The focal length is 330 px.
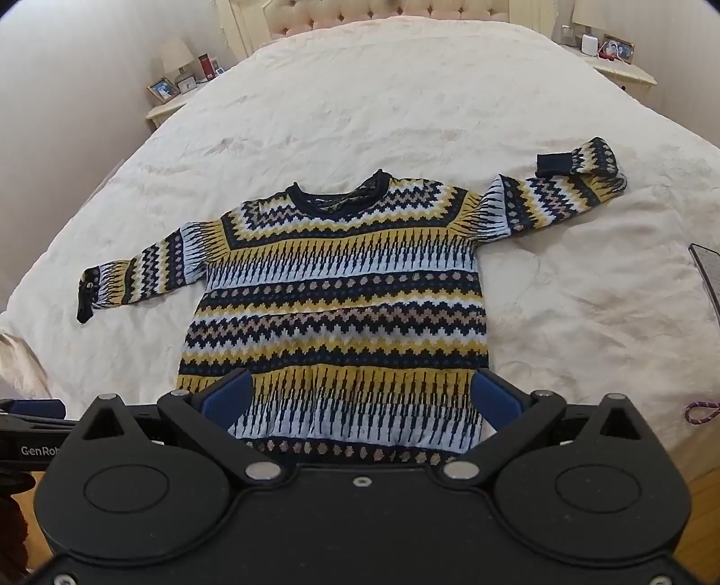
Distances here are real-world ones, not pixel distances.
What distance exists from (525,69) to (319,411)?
1.18 m

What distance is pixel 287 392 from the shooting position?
0.37m

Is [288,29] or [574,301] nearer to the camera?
[574,301]

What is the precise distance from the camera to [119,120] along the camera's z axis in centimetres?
130.9

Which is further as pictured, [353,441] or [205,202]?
[205,202]

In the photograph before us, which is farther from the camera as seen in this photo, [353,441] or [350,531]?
[353,441]

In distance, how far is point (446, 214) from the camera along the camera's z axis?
50.4cm

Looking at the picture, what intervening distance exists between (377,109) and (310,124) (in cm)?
17.7

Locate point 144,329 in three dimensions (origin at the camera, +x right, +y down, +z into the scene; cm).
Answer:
(-36.4, 5.5, 47.9)

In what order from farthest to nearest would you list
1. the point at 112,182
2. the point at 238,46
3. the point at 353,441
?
the point at 238,46, the point at 112,182, the point at 353,441

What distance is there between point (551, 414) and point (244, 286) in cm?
46.2

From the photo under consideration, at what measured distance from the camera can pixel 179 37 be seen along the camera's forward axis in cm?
133.9

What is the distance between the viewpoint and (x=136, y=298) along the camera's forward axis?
0.51m

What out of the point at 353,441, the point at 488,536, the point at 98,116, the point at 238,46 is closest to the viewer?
the point at 488,536

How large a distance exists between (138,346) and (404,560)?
56.2 cm

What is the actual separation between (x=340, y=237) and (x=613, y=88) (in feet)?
3.62

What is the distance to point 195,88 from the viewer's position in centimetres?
152.0

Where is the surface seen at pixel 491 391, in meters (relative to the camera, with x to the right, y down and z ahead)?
(0.045, 0.033, 0.109)

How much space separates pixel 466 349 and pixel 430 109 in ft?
2.11

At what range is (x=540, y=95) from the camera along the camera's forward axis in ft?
2.39

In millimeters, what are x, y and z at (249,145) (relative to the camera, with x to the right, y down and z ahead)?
(-281, -379, 752)

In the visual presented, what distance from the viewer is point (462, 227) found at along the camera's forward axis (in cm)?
47.6

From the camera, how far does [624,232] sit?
1.314 feet
